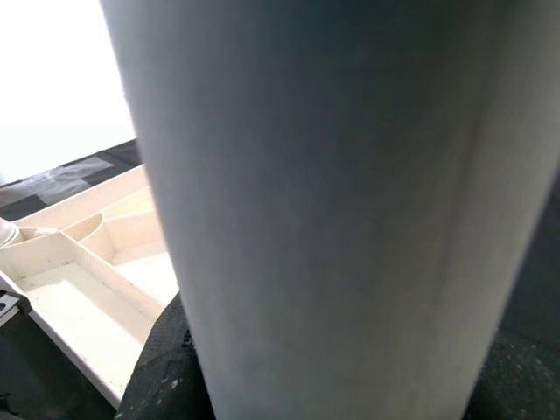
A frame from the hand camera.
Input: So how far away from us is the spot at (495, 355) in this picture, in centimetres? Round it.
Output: 6 cm.
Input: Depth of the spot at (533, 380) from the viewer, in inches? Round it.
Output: 2 in.
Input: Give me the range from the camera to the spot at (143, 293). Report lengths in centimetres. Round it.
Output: 26 cm.
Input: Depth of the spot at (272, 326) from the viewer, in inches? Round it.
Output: 2 in.
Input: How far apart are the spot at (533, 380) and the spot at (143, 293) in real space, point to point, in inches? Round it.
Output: 10 in.
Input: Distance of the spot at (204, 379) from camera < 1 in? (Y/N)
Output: N.
